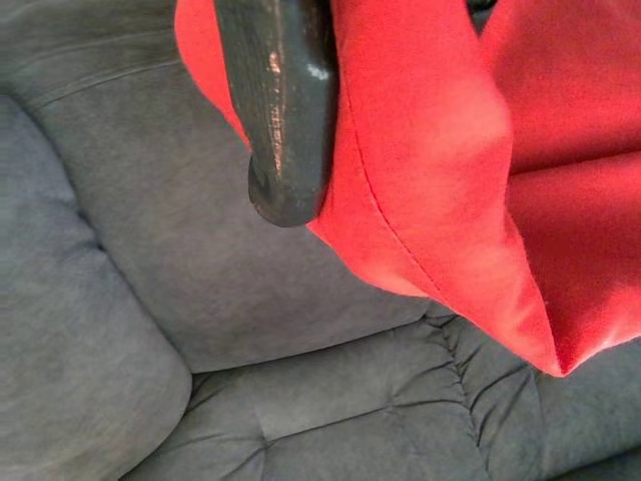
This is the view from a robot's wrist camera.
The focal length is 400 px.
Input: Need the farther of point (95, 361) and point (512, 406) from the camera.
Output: point (512, 406)
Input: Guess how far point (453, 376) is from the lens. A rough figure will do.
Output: 77 cm
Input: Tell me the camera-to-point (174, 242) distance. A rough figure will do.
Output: 42 cm
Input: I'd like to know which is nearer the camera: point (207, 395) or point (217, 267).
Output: point (217, 267)
